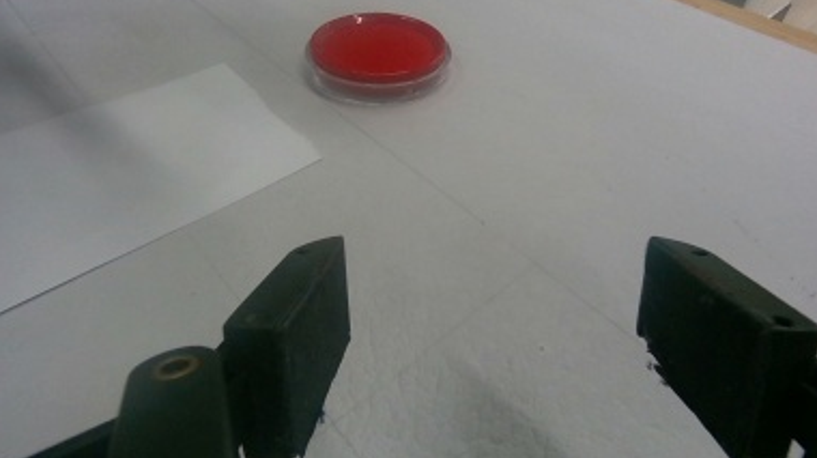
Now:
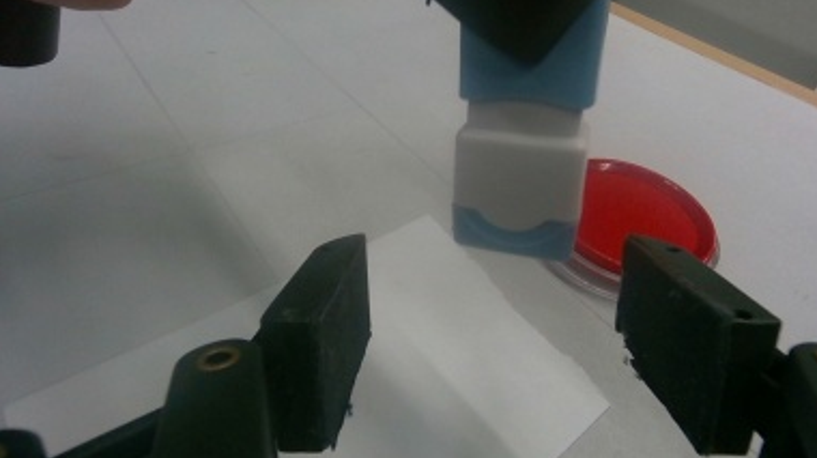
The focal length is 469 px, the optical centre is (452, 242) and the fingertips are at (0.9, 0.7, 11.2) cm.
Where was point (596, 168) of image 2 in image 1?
[353, 23]
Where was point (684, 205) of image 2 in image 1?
[420, 29]
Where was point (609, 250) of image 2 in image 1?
[357, 68]
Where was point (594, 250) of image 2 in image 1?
[341, 69]
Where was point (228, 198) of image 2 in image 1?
[58, 61]
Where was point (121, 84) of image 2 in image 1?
out of view
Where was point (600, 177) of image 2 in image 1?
[357, 28]
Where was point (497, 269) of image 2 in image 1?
[270, 93]
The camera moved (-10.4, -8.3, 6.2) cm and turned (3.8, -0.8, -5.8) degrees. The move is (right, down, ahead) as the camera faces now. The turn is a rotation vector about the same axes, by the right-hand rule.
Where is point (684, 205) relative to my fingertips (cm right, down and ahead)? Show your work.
In image 1: (420, 29)
Lens distortion: small
With the camera's turn undone = (420, 29) rotated by (-3.8, 0.8, 5.8) degrees = (447, 64)
Shift in x = 447 - 684 = -237 px
Pixels from centre = 447 - 452 = -5 px
Depth = (focal length · move right - pixels from centre · move ahead) / shift = (469 · (-10.4) - (-5) · 6.2) / (-237) = (-4877.6 - (-31)) / (-237) = -4846.6 / (-237) = 20.4 cm
Right of the camera = (x - centre x) · depth / focal length = (684 - 452) · 20.4 / 469 = 10.1 cm
Down from the camera = (y - centre y) · depth / focal length = (205 - 242) · 20.4 / 469 = -1.6 cm
From the fingertips = (right, down, depth) - fingertips = (10.1, -1.6, 20.4) - (0.9, 0.7, 11.2) = (9.2, -2.3, 9.2) cm
Is that point where the fingertips would close? no
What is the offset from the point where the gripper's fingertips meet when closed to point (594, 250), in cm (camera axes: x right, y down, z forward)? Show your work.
In image 1: (341, 69)
Lens distortion: small
With the camera's turn undone = (341, 69) rotated by (-3.8, 0.8, 5.8) degrees = (366, 94)
Shift in x = 366 - 594 = -228 px
Pixels from centre = 366 - 452 = -86 px
Depth = (focal length · move right - pixels from centre · move ahead) / shift = (469 · (-10.4) - (-86) · 6.2) / (-228) = (-4877.6 - (-533.2)) / (-228) = -4344.4 / (-228) = 19.1 cm
Right of the camera = (x - centre x) · depth / focal length = (594 - 452) · 19.1 / 469 = 5.8 cm
Down from the camera = (y - centre y) · depth / focal length = (250 - 242) · 19.1 / 469 = 0.3 cm
From the fingertips = (right, down, depth) - fingertips = (5.8, 0.3, 19.1) - (0.9, 0.7, 11.2) = (4.9, -0.4, 7.9) cm
Is that point where the fingertips would close? no
